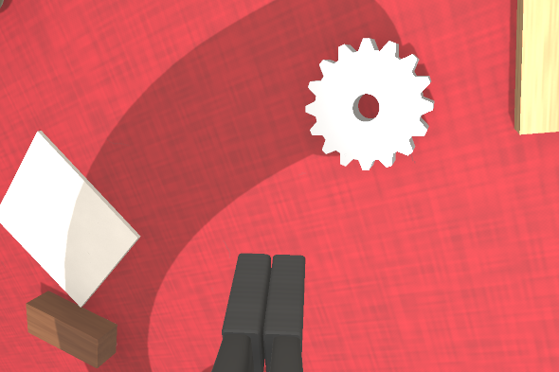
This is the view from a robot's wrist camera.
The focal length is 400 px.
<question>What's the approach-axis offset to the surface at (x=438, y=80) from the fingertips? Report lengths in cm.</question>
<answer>10.4cm forward.</answer>
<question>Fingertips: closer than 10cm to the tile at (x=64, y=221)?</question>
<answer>no</answer>
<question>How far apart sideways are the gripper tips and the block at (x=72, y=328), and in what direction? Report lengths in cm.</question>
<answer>17.0cm left, roughly.</answer>
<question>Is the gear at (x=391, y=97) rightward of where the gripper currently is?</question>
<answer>yes</answer>
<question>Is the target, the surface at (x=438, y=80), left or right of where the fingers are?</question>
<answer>right</answer>
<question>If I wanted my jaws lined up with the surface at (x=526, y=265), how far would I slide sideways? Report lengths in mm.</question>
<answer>Close to 117mm right.</answer>
